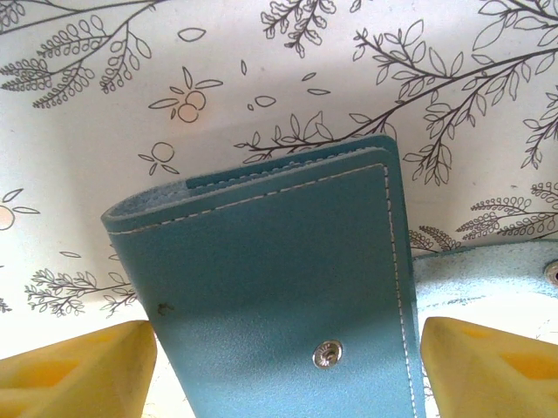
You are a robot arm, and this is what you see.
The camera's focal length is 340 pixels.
I need to know: is the point at [391, 306] over 6 centimeters from the camera? (yes/no) -> yes
The strap at [488, 266] — depth? Answer in a sentence. -> The strap at [488, 266] sits about 10.9 centimeters away.
What's the distance from my viewpoint to the point at [192, 260]? Tell me briefly. -> Roughly 7.9 centimeters from the viewpoint.
Tell me if the flowered tablecloth at [261, 87] is nearer to the camera than 4 centimeters. (yes/no) -> no
What's the distance from my viewpoint to the card holder at [270, 252]? Tell me briefly. -> 8.1 centimeters or so.
